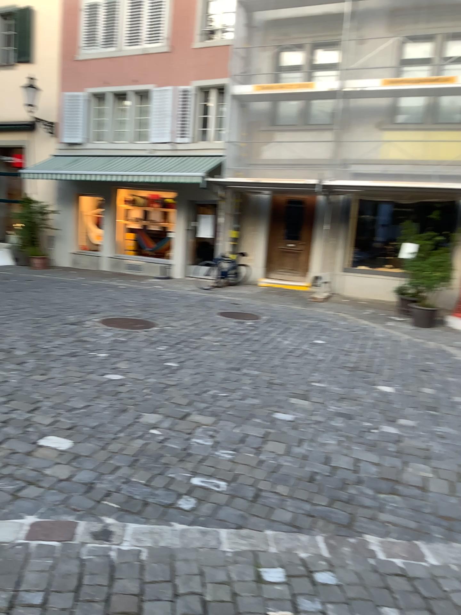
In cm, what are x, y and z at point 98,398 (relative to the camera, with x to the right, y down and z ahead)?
(-99, 74, 384)

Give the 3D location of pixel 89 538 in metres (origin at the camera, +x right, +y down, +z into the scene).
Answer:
(-0.60, 1.01, 2.17)

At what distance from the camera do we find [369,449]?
3396 mm

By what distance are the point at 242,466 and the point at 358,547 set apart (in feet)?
2.81

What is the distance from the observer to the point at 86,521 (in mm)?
2299

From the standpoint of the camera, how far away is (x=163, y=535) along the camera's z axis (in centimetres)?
224

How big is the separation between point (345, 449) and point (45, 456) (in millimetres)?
1871

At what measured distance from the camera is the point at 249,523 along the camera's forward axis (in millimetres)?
2410

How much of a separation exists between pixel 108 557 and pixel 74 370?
103 inches

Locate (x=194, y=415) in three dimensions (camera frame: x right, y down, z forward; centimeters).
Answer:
(-26, 84, 372)

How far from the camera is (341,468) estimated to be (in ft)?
10.1

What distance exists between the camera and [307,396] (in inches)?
174

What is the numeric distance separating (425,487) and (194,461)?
4.40ft

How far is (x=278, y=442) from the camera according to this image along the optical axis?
3375mm

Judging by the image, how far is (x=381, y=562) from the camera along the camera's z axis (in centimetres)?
222

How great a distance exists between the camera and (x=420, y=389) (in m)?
4.95
